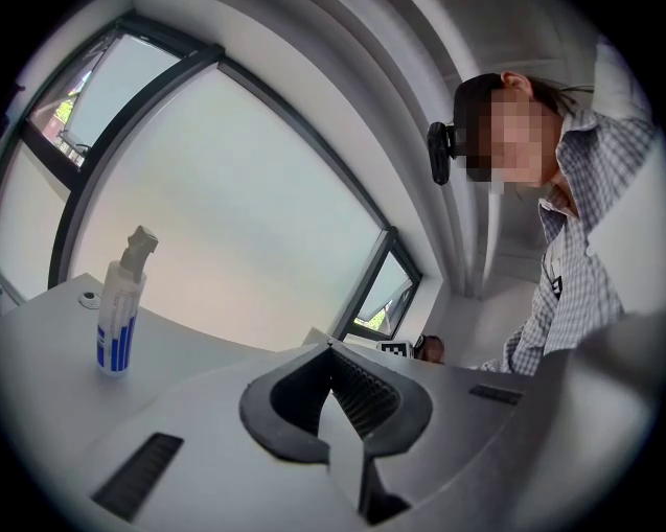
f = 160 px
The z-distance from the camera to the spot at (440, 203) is 98.6 centimeters.
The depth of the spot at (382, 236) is 125.5 centimeters.
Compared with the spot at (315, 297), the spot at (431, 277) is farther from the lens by 64.9 centimeters.
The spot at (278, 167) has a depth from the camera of 71.9 centimeters.
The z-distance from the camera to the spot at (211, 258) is 62.9 centimeters.
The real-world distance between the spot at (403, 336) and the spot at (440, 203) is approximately 140.7 centimeters.
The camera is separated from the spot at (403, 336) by 161.8 centimeters.
